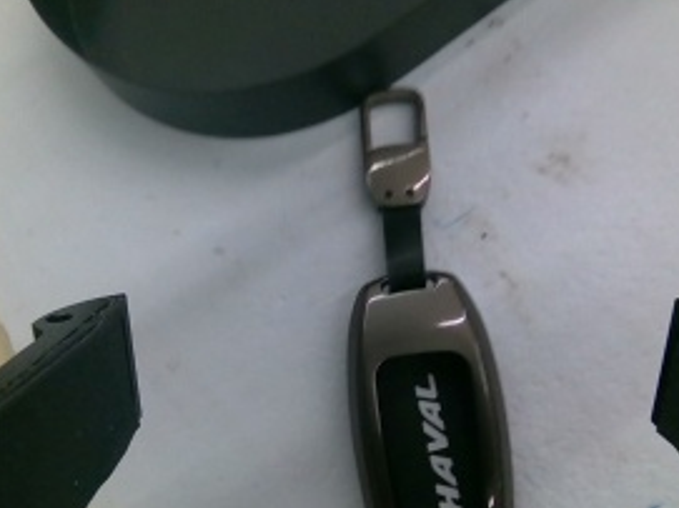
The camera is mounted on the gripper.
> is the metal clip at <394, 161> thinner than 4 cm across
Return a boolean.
True
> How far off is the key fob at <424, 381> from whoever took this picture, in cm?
15 cm.
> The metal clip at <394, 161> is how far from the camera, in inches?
7 in.
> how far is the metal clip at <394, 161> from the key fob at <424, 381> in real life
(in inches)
3 in.
